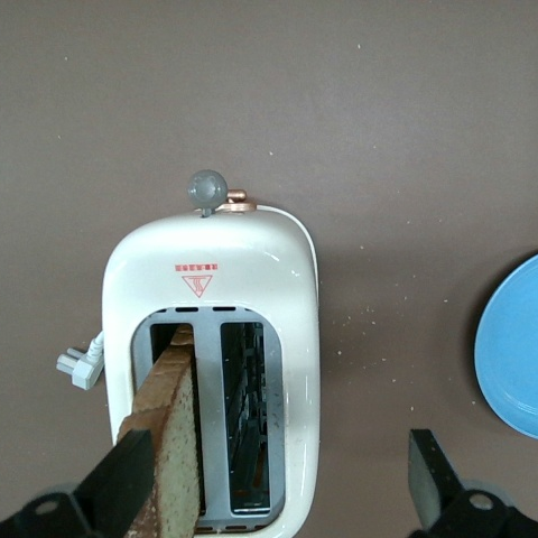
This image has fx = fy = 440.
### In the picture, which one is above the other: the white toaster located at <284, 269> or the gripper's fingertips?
the white toaster located at <284, 269>

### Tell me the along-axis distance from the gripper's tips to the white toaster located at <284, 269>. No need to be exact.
around 91 millimetres

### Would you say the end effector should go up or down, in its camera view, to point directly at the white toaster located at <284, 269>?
up

